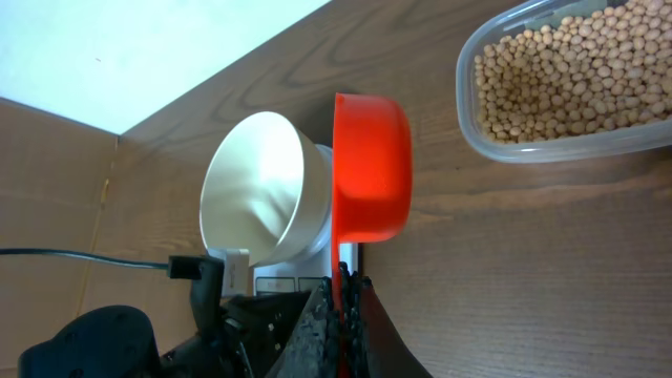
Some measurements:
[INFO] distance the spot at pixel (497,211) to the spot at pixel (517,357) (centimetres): 11.3
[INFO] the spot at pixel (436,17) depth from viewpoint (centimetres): 37.7
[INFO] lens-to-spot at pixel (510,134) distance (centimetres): 24.3
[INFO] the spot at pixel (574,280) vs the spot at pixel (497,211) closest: spot at pixel (574,280)
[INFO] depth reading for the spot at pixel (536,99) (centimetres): 24.3
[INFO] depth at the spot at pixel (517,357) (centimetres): 25.5
